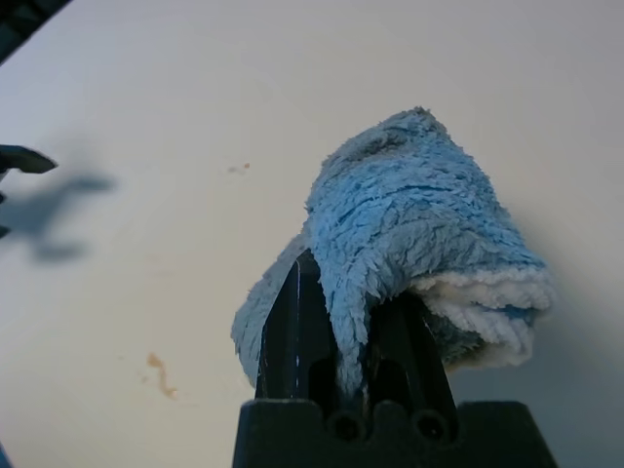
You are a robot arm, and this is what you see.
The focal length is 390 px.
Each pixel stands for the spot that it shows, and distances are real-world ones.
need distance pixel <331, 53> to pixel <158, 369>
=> 34.5 centimeters.
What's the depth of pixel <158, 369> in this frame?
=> 30.0 centimeters.
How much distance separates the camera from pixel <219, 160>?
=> 39.0 centimeters.
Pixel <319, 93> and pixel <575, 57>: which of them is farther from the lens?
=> Pixel <319, 93>.
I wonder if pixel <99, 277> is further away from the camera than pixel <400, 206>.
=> Yep.
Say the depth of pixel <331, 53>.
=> 40.4 centimeters.
